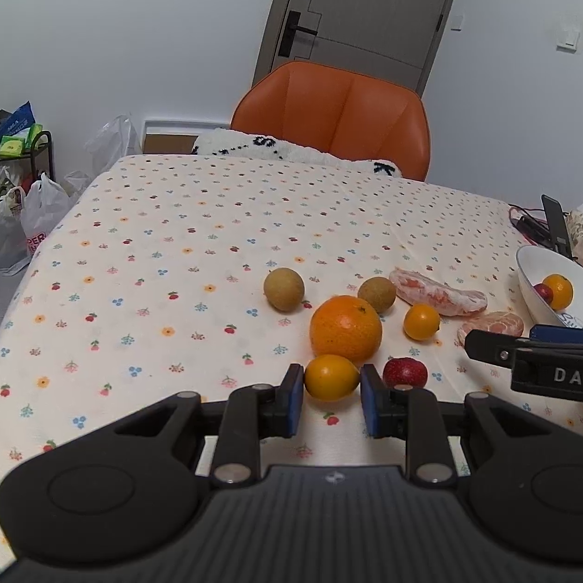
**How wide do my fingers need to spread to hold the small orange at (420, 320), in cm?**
2.5 cm

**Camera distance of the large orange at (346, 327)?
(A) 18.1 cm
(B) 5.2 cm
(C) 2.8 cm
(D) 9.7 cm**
(A) 18.1 cm

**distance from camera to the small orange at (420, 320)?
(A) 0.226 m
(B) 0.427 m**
(A) 0.226 m

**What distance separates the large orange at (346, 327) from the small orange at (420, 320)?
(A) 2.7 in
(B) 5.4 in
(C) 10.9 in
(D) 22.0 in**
(A) 2.7 in

